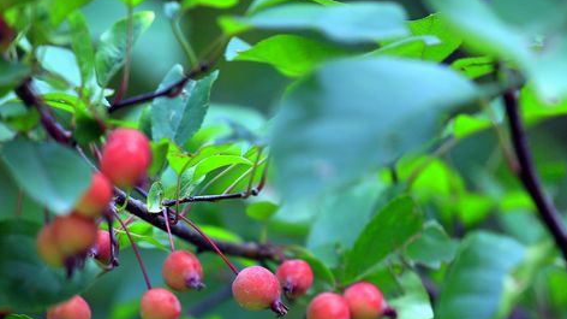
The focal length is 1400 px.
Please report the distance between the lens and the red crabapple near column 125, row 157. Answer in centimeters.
Maybe 24.7 cm.
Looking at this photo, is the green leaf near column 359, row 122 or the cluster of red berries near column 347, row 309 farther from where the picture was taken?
It would be the cluster of red berries.
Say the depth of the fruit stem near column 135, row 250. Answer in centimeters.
Depth: 28.8 cm.
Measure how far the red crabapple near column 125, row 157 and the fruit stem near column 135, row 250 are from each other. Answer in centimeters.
My estimate is 4.4 cm.
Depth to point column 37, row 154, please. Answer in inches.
Maybe 9.6 in.
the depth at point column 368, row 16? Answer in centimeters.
25.5 cm.
